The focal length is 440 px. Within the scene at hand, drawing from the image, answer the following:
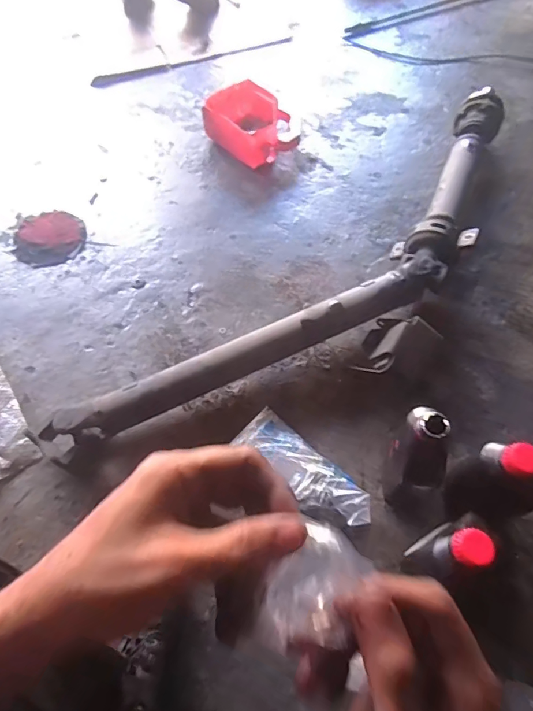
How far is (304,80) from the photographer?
4.938 ft

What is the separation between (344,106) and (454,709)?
5.114 ft

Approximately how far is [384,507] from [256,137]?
994 mm

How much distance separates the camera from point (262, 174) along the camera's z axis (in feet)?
4.058

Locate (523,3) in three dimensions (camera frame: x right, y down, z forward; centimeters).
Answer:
(102.6, -140.4, 178.5)

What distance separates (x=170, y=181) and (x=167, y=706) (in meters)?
1.180

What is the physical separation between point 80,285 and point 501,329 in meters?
0.950

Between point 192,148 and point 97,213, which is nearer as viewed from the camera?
point 97,213

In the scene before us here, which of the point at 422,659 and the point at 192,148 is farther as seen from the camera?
the point at 192,148

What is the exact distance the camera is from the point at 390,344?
826 mm

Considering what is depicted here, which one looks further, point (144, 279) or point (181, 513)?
point (144, 279)

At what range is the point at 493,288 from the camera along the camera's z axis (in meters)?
0.998

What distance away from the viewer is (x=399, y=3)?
1807mm

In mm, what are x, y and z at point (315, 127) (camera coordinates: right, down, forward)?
(149, -689, 1340)

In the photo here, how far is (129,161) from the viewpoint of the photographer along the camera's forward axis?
1.267 metres

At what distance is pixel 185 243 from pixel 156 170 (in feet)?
1.004

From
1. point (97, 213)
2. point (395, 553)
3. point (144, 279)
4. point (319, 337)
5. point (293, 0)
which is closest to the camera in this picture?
point (395, 553)

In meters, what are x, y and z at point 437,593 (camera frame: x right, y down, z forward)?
(0.082, 0.114, 0.208)

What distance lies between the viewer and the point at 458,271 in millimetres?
1033

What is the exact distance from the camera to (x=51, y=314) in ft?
3.239

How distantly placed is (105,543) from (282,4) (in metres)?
2.227

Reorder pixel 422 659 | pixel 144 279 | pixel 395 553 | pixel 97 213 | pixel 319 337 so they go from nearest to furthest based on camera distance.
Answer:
1. pixel 422 659
2. pixel 395 553
3. pixel 319 337
4. pixel 144 279
5. pixel 97 213

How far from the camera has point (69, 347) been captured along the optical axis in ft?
3.087
